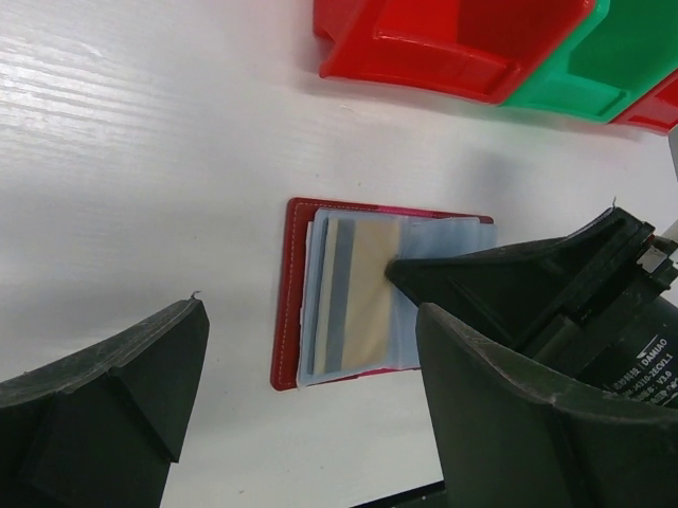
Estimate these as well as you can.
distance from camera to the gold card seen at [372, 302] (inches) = 10.7
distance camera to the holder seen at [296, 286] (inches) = 9.6
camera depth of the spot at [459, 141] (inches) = 11.7
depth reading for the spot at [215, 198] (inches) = 8.3
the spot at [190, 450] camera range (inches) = 8.9
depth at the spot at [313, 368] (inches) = 10.1
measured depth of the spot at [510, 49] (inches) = 9.7
